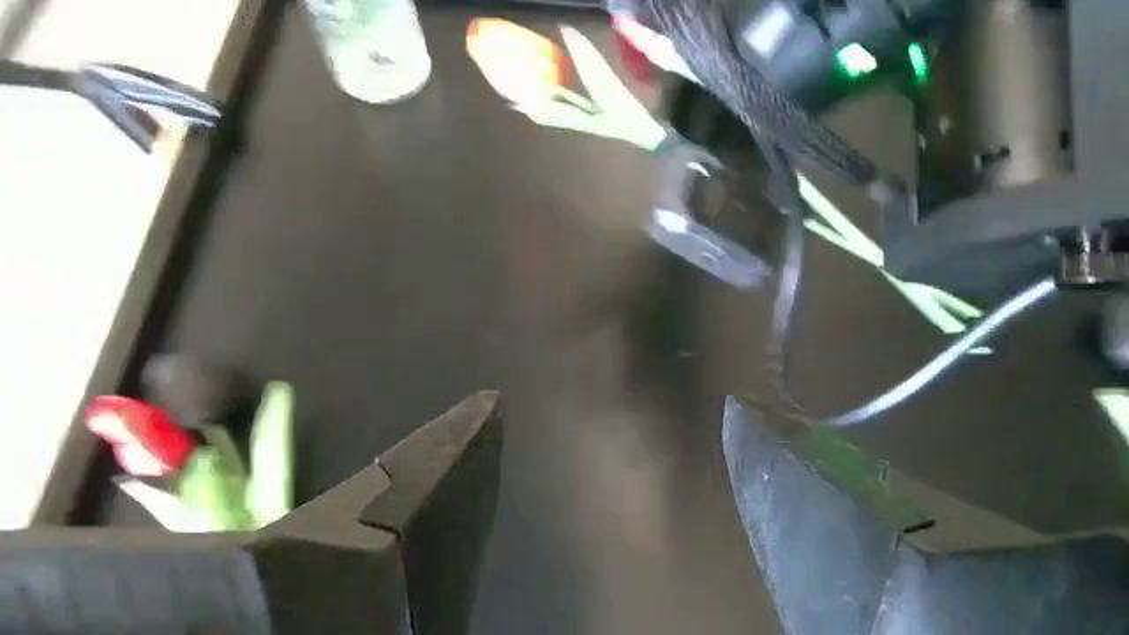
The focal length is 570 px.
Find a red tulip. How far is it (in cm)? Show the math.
Location: (134, 425)
Endpoints: (98, 397), (175, 469)
Apparent span = √((175 − 98)² + (469 − 397)²) = 105 px
True span ≈ 5.5 cm
Depth = focal length × true span ÷ apparent span = 570 × 5.5 ÷ 105 = 29.9 cm
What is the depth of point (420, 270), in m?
0.37
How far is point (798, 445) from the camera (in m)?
0.08
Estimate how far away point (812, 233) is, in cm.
37.8
